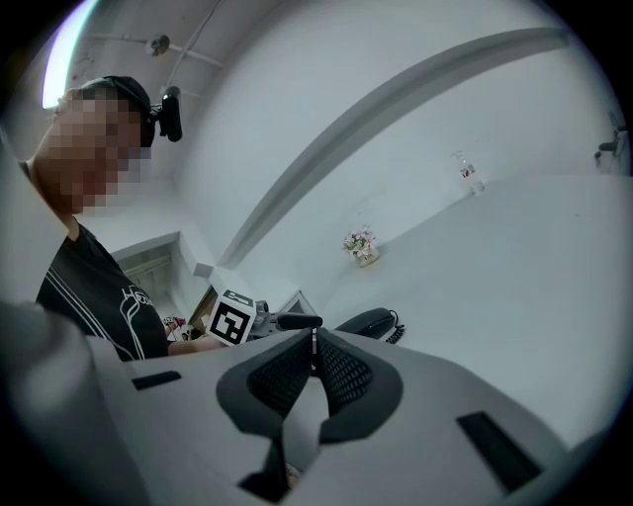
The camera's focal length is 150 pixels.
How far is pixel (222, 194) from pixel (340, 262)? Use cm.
118.3 cm
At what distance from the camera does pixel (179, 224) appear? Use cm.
It's roughly 145.3 cm from the lens.
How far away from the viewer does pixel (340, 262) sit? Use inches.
Depth: 41.7 in.
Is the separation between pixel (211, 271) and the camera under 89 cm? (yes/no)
No
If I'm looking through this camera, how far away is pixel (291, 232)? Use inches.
The camera is 45.6 in from pixel (291, 232).
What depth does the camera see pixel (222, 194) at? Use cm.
Approximately 116.1 cm.
